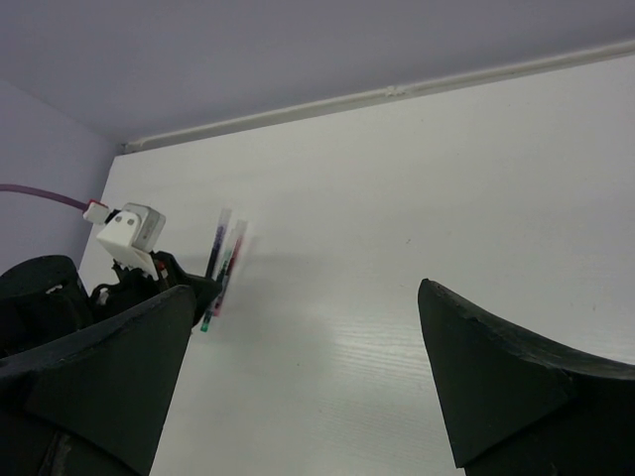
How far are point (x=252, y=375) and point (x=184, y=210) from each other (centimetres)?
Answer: 30.1 centimetres
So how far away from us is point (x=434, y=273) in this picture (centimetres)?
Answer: 40.8 centimetres
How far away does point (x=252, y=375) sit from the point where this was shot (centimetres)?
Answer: 47.6 centimetres
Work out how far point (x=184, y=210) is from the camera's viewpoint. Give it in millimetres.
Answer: 636 millimetres
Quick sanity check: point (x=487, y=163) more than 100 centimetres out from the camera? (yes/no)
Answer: no
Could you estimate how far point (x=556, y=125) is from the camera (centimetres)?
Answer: 39.6 centimetres
